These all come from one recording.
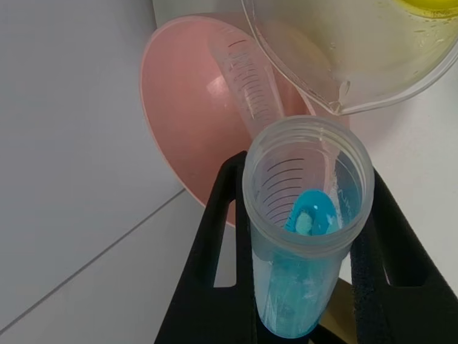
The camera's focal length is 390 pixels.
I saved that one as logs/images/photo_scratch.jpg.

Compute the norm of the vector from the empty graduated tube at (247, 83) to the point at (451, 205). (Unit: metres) about 0.158 m
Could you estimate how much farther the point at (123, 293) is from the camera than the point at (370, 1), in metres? about 0.232 m
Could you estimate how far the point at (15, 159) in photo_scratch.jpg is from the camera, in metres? about 0.289 m
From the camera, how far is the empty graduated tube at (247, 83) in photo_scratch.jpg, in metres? about 0.246 m
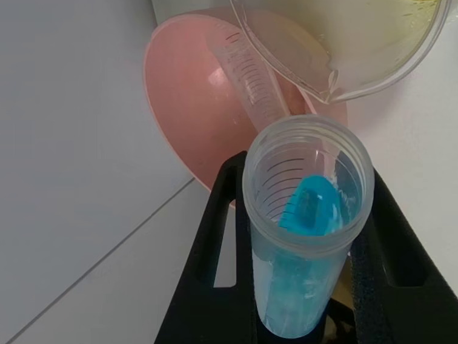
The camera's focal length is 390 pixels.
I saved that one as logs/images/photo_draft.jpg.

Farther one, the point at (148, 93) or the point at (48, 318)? the point at (48, 318)
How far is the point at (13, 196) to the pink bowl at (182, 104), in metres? about 0.142 m
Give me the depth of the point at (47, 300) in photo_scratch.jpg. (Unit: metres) about 0.358 m
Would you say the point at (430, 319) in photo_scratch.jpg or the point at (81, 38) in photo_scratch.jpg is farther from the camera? the point at (81, 38) in photo_scratch.jpg
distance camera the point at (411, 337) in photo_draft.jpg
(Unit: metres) about 0.064 m
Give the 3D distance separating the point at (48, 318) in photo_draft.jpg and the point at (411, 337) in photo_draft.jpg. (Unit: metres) about 0.375 m
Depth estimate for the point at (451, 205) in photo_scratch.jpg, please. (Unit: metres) about 0.249 m
